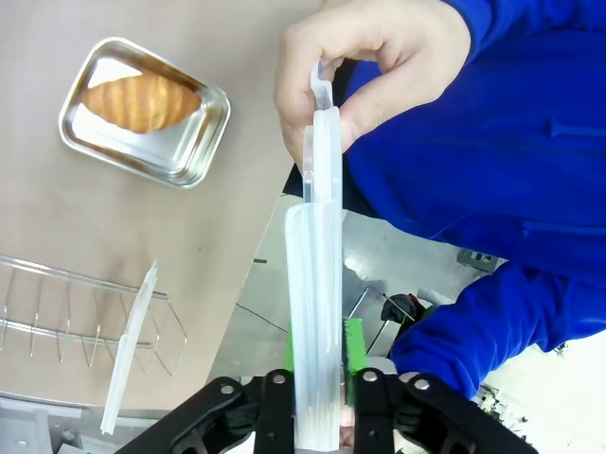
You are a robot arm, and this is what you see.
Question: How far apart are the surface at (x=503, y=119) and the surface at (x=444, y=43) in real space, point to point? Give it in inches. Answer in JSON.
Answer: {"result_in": 7.7}

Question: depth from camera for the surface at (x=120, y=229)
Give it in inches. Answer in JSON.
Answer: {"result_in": 15.7}

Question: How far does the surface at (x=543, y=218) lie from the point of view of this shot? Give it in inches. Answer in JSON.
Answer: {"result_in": 12.7}

